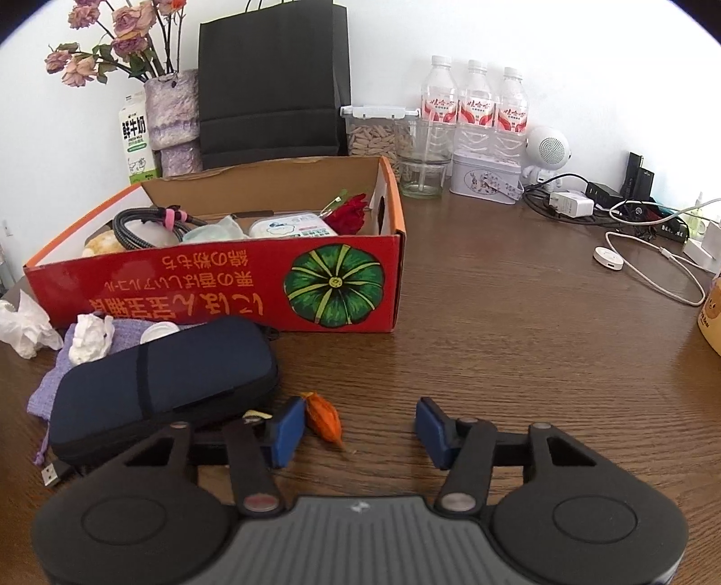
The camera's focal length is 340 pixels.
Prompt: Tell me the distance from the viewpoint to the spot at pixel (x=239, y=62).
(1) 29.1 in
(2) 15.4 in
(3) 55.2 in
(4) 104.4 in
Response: 2

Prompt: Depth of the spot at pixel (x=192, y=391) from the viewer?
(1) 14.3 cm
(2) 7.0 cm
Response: 1

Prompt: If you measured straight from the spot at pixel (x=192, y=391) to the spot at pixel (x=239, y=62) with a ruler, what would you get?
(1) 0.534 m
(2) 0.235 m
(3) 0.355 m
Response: 1

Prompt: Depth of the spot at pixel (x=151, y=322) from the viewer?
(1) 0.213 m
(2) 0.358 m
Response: 1

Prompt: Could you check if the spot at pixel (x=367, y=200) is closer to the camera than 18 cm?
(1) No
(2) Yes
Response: 1

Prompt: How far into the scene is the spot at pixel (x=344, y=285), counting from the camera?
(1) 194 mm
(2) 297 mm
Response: 1

